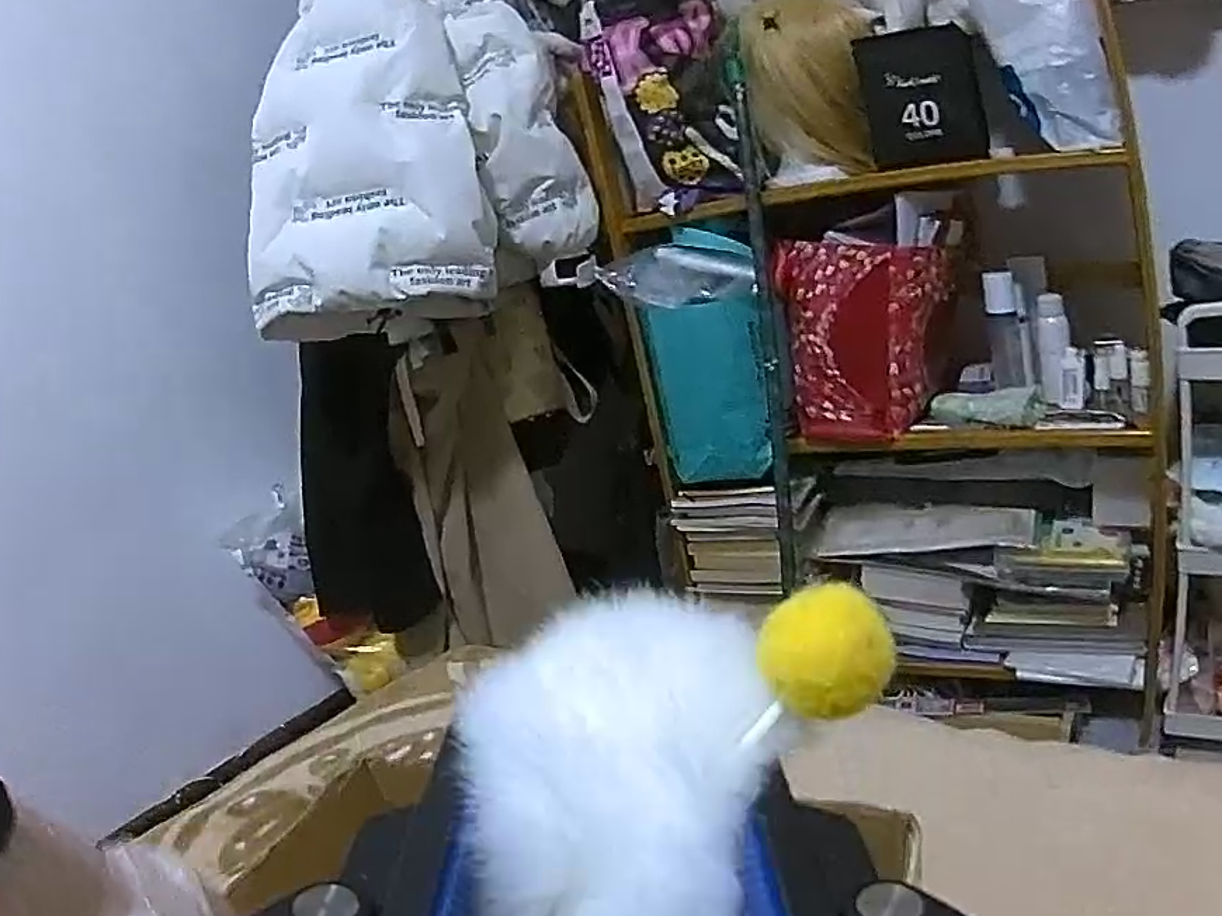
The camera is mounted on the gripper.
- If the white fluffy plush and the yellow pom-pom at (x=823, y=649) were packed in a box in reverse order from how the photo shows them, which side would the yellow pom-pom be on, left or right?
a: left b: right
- a: left
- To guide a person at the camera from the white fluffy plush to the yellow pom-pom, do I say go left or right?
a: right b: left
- a: right
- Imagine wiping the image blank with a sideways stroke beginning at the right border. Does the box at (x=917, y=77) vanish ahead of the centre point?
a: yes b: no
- a: yes
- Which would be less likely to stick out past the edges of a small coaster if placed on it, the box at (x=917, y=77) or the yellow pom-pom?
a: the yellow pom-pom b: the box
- a: the yellow pom-pom
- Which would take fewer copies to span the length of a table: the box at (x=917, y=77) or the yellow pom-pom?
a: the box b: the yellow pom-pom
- a: the box
